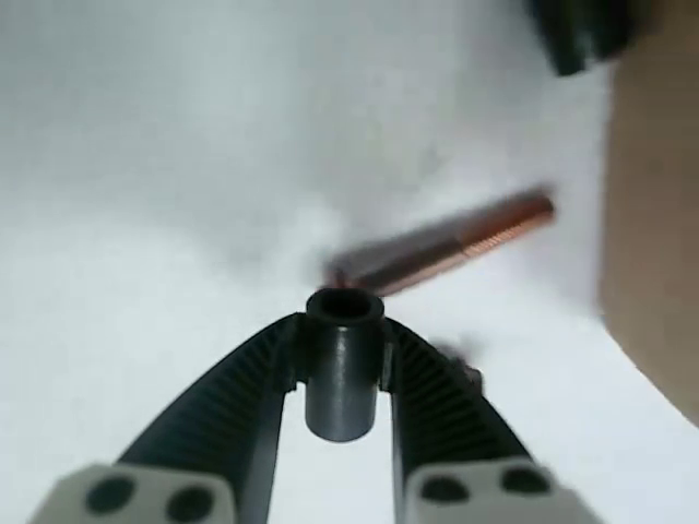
The spot at pixel (x=240, y=424) sits 3.6in from the camera.
The spot at pixel (x=114, y=313) and the spot at pixel (x=615, y=95) differ in depth, and the closer of them is the spot at pixel (x=615, y=95).
distance from the spot at pixel (x=114, y=313) to the spot at pixel (x=127, y=224) is roughly 1.2in
The segment joining the spot at pixel (x=61, y=216) and the spot at pixel (x=464, y=255) has a length of 4.6in.
distance from the spot at pixel (x=240, y=424) to the spot at pixel (x=128, y=245) is roughly 3.0in
From the look of it, the spot at pixel (x=61, y=216) is 5.5in from the camera.
